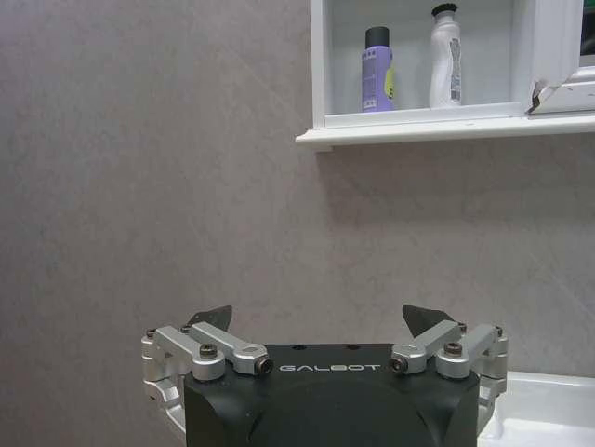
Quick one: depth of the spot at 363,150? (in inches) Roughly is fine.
roughly 23 in
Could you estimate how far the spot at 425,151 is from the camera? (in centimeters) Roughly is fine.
roughly 58 cm
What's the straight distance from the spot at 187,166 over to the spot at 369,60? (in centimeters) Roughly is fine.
roughly 33 cm
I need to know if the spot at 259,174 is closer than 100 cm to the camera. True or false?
true
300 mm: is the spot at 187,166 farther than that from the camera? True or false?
true
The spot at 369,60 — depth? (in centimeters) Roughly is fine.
roughly 45 cm
